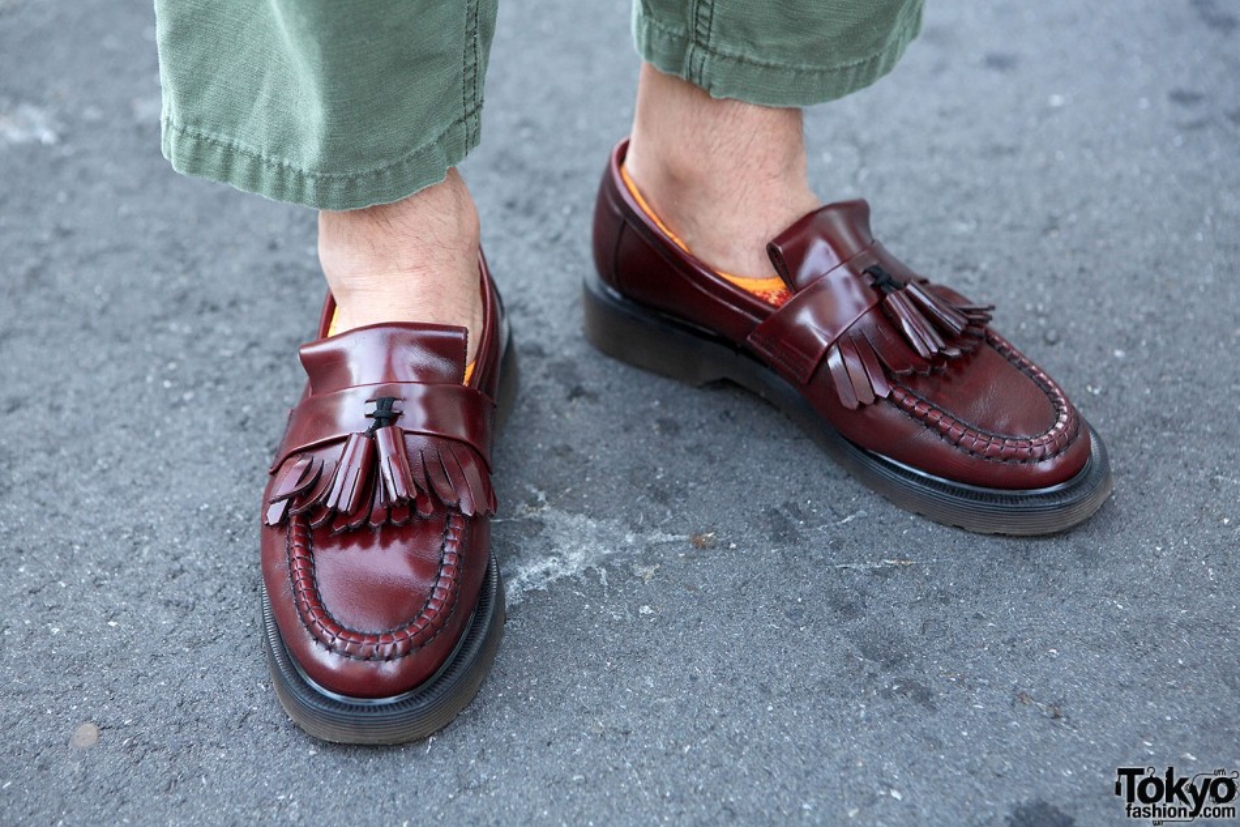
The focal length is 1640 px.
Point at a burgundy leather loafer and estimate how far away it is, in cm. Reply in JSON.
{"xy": [855, 366], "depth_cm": 82.3}
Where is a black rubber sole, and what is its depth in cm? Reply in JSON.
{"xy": [867, 467], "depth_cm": 85.1}
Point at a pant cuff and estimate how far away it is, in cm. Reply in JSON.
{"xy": [316, 182], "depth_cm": 74.9}
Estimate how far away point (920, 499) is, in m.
0.837
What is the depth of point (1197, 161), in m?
1.095
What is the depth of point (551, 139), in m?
1.148
